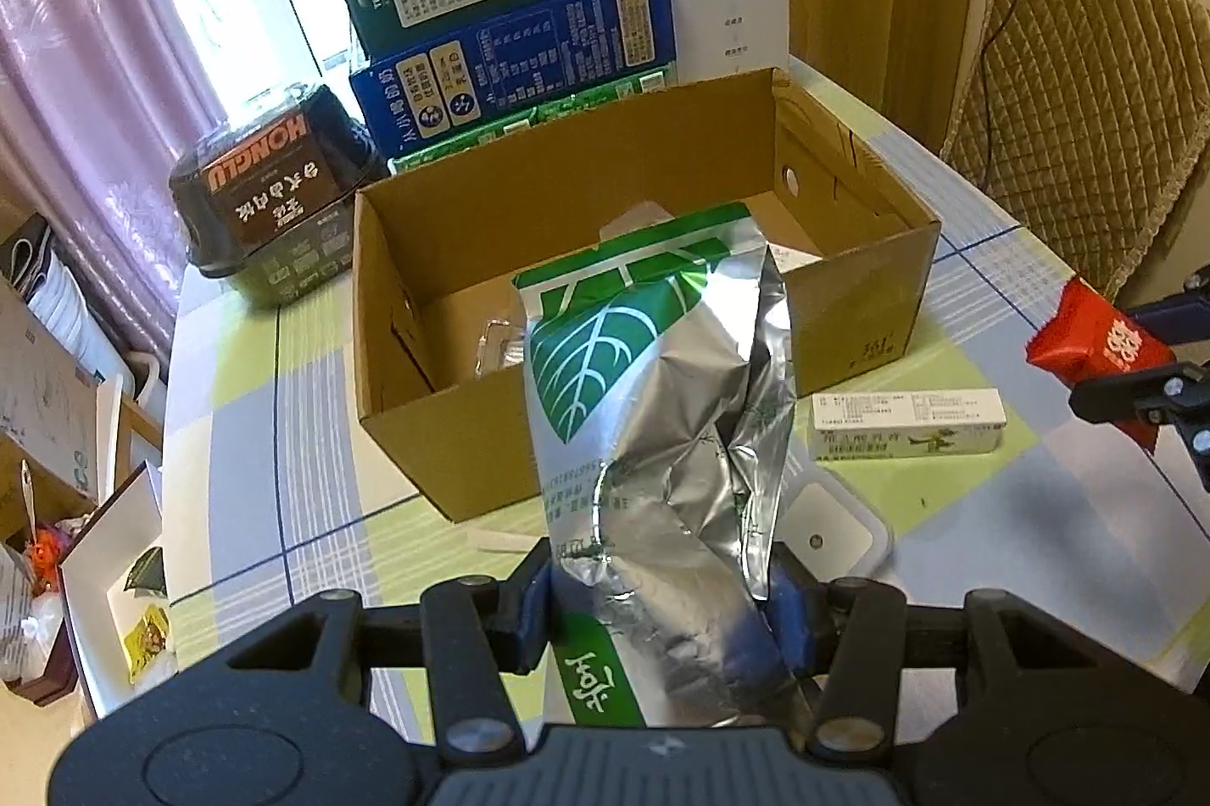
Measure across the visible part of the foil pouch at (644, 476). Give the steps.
True size ≈ 5.4 cm
Edges: (541, 486), (783, 463)
Size in pixels = √((783 - 541)² + (486 - 463)²) = 243 px
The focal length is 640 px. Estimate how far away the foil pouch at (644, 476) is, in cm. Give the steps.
Distance from the camera = focal length · true size / size in pixels = 640 · 5.4 / 243 = 14.2 cm
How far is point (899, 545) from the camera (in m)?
0.359
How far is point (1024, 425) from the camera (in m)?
0.395
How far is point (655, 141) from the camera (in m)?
0.462
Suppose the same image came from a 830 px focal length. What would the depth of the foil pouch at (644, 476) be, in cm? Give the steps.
Distance from the camera = focal length · true size / size in pixels = 830 · 5.4 / 243 = 18.4 cm
